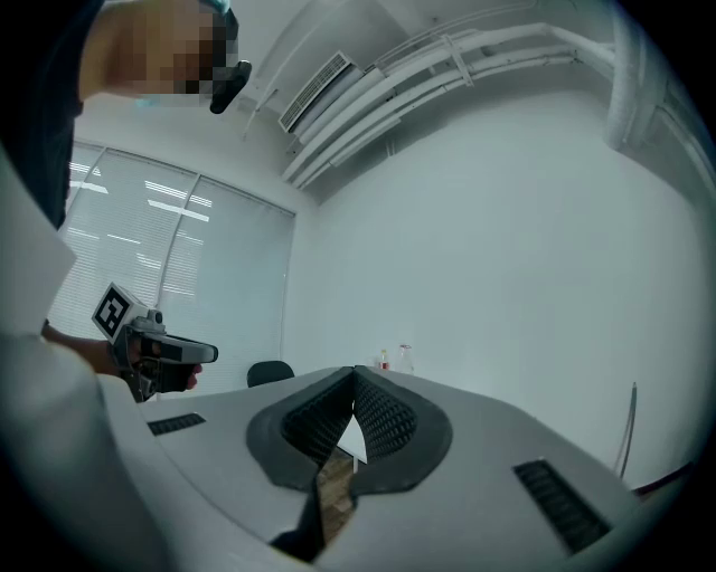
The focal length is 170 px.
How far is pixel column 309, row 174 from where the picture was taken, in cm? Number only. 171.6
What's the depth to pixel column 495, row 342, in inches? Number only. 26.2
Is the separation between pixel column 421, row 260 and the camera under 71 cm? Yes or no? No
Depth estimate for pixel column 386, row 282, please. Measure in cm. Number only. 116.8
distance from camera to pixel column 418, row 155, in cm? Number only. 117.4
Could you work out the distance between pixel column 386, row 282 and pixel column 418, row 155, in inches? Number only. 43.5
